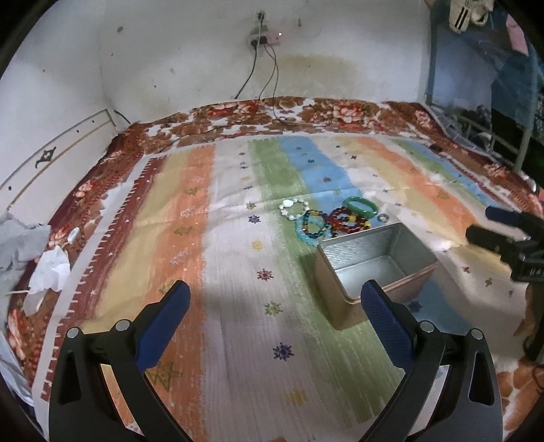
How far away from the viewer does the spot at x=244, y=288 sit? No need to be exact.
About 11 inches.
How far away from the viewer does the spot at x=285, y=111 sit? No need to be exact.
About 38 inches.
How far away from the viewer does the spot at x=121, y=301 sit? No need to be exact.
About 9 inches.
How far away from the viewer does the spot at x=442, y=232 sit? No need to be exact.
About 13 inches.
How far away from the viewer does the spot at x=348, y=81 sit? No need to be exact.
About 39 inches.
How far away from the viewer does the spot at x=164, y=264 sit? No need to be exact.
About 12 inches.
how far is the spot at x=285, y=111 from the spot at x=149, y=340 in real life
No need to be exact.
About 43 inches.
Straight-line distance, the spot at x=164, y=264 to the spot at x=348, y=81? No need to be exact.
About 51 inches.
